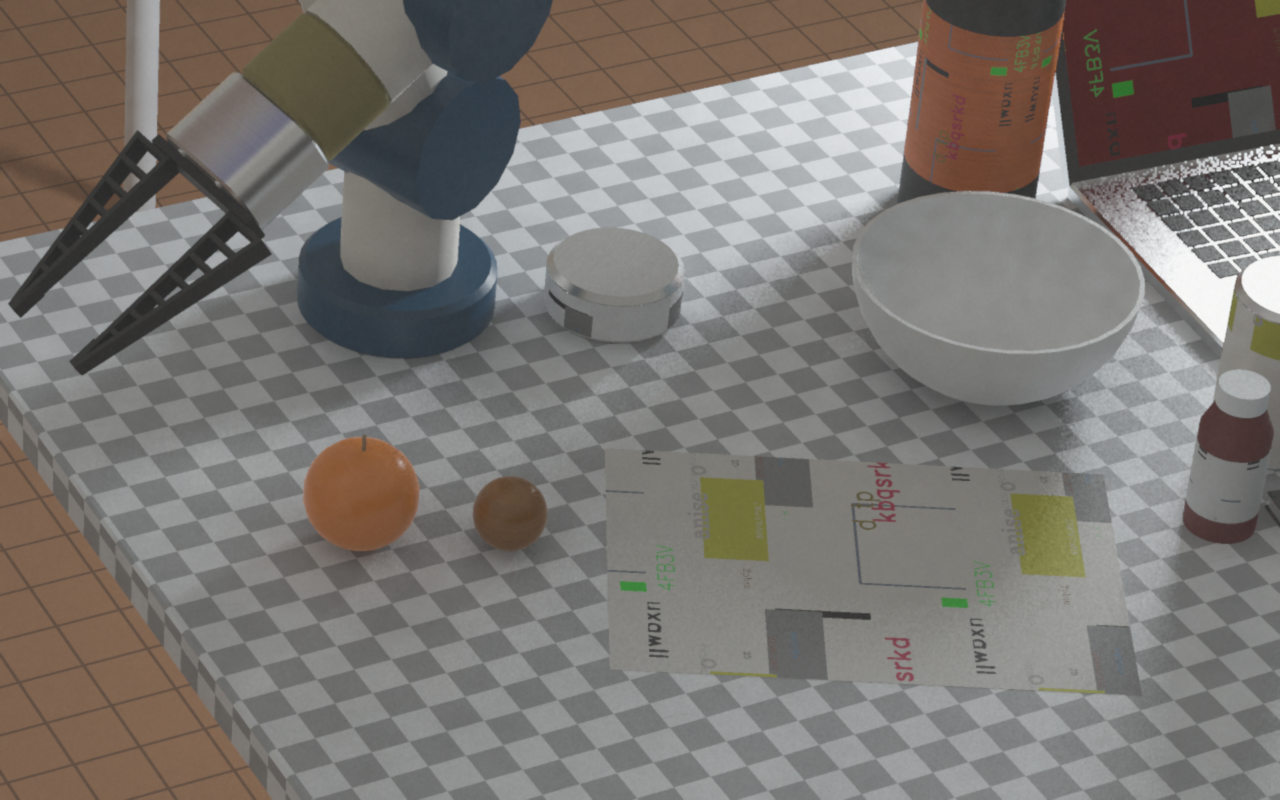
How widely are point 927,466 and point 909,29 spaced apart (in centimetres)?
174.4

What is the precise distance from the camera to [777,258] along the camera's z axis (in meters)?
2.896

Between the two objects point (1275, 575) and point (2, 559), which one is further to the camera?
point (2, 559)

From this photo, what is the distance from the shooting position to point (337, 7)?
2.569 meters

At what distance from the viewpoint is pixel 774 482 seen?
2697 mm

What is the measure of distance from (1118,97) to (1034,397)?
0.317m

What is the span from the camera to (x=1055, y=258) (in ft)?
9.336

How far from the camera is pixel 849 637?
258.0 centimetres

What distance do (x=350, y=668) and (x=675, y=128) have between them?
2.027 feet

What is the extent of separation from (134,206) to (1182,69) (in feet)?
2.518

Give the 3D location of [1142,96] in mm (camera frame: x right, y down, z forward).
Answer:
(327, -197, 2990)

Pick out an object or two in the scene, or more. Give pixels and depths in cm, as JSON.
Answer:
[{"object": "bottle", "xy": [1230, 460], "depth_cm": 264.8}]

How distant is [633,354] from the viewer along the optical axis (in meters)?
2.795

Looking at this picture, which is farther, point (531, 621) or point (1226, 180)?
point (1226, 180)

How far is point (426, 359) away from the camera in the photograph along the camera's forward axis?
277.3 cm

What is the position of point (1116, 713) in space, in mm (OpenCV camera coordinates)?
(264, 173, 2543)

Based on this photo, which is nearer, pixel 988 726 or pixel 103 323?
pixel 988 726

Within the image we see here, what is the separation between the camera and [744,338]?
9.248ft
